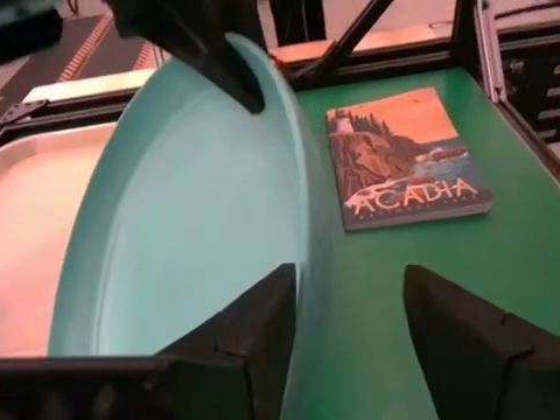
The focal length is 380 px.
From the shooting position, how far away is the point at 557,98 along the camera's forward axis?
1.994 feet

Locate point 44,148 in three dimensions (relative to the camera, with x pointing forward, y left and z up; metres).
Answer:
(0.587, 0.342, 0.089)

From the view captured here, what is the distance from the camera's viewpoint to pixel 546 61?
0.566 meters

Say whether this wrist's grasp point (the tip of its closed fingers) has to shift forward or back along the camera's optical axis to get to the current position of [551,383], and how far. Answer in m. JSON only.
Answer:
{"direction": "back", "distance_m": 0.061}

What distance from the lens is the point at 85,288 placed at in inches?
9.83

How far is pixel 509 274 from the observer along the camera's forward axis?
316mm

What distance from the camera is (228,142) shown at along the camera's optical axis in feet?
0.673

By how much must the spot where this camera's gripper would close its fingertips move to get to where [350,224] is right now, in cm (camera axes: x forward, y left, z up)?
(27.7, -5.2, 0.5)

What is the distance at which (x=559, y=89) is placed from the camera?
596 mm

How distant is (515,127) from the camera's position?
45.2cm

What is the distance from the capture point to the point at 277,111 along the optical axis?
17.1cm

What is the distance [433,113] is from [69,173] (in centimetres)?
49.6

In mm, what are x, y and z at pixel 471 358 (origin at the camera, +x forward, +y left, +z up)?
(66, -36, -28)

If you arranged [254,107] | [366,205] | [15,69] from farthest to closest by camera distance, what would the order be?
[15,69] > [366,205] > [254,107]

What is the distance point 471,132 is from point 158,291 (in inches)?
16.60

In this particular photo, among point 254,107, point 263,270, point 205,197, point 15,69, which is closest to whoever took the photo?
point 263,270

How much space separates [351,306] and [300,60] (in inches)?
18.47

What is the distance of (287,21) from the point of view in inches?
36.84

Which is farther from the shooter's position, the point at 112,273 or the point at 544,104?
the point at 544,104

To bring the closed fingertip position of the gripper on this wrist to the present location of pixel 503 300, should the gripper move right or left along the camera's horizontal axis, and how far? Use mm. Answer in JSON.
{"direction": "right", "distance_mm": 168}

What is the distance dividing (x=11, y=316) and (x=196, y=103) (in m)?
0.310

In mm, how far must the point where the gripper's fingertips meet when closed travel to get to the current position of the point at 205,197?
123

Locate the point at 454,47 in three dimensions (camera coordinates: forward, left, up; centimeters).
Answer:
(57.0, -27.5, 25.7)

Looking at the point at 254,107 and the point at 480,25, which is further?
the point at 480,25

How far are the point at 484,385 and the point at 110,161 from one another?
0.255 m

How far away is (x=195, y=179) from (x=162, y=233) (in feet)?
0.130

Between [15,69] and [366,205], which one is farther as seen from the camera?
[15,69]
